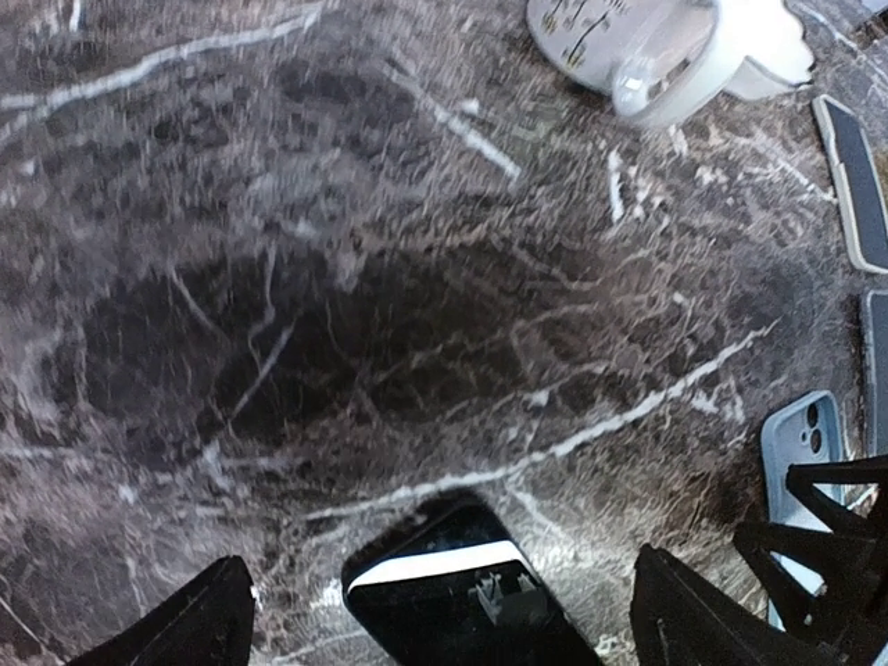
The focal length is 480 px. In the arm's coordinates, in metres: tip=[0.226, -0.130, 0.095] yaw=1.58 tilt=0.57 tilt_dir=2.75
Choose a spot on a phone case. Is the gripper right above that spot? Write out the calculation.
Phone case: at (799, 436)
Spot straight below the gripper: (386, 494)
Error right in the picture: about 0.249 m
Error up in the picture: about 0.002 m
Picture right, in the arm's axes = (cos(yaw), sin(yaw)) = (cos(1.58), sin(1.58)) = (-0.009, 1.000)
Picture up, in the arm's axes = (-sin(yaw), cos(yaw)) = (-1.000, -0.009)
Move = error right * picture right + error up * picture up = 0.249 * (-0.009, 1.000) + 0.002 * (-1.000, -0.009) = (-0.004, 0.249) m
Goal = tip + move = (0.226, -0.130) + (-0.004, 0.249) = (0.222, 0.119) m
Distance to move = sqrt((-0.004)^2 + 0.249^2) = 0.249 m
Lined up (within 0.02 m)? 0.249 >= 0.02, so no
